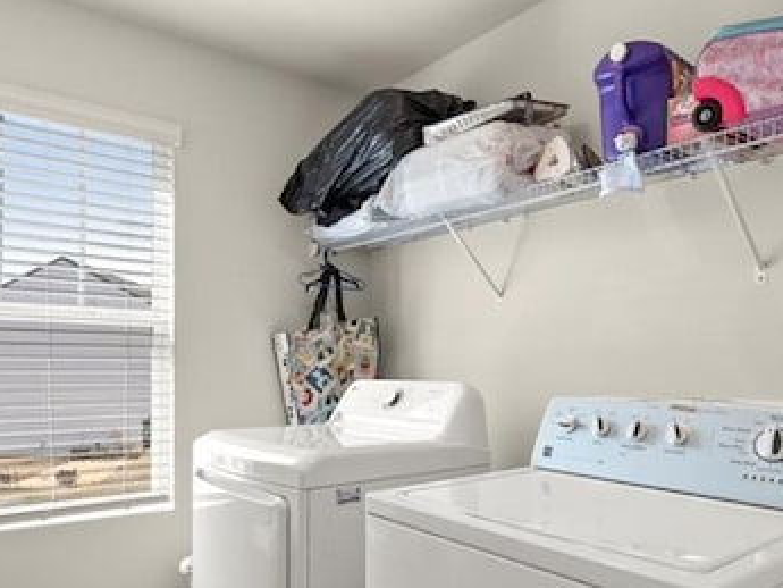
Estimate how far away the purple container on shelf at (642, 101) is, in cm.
163.4
